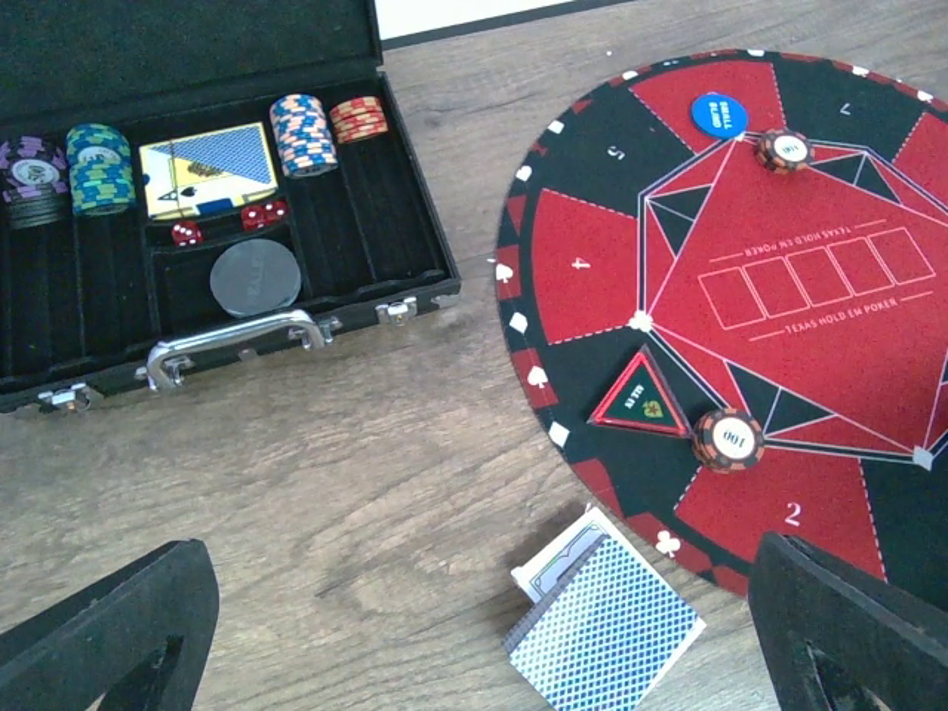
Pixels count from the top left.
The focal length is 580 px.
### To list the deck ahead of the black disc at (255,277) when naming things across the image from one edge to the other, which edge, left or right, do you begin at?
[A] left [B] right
[B] right

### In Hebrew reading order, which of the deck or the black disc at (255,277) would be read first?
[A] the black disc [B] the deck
[B] the deck

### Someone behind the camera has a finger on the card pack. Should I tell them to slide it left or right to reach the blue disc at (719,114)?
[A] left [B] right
[B] right

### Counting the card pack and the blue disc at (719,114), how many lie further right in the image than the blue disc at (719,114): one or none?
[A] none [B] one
[A] none

